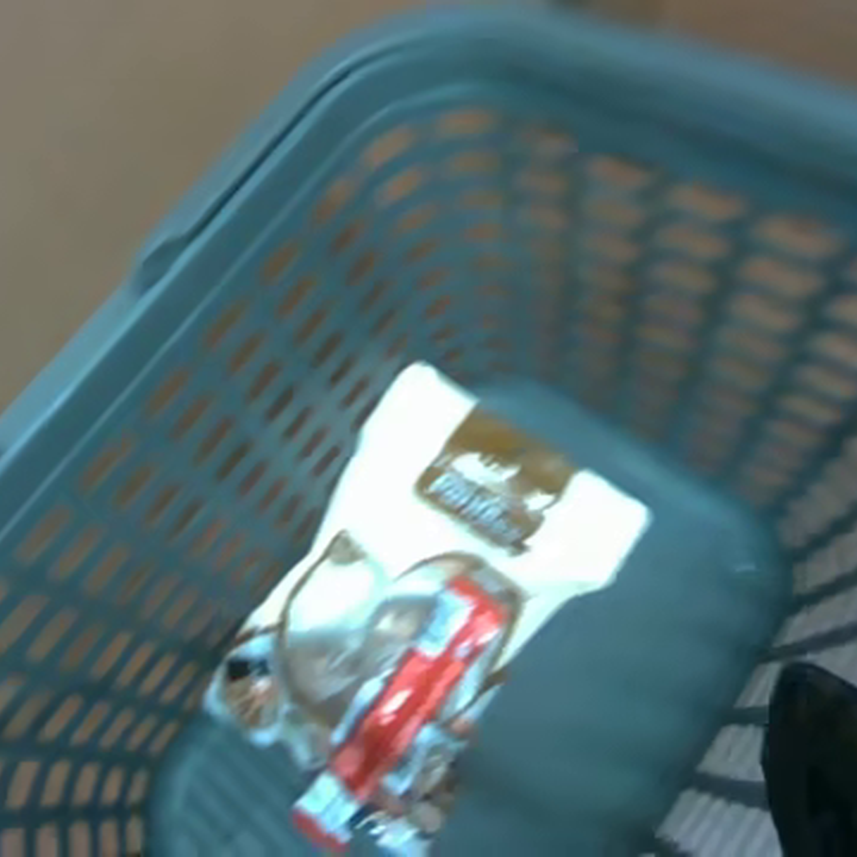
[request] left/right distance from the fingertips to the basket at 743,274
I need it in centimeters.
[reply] right by 15.1 centimeters
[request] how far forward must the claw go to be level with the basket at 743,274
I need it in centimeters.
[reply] approx. 22.3 centimeters
